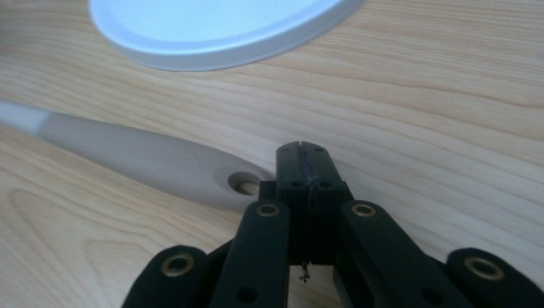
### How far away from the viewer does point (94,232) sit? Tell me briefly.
11.9 cm or so.

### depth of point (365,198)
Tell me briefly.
The camera is 10.6 cm from point (365,198).

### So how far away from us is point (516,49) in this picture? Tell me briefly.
Somewhere near 12.7 cm.

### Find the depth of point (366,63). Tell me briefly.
Somewhere near 13.9 cm.

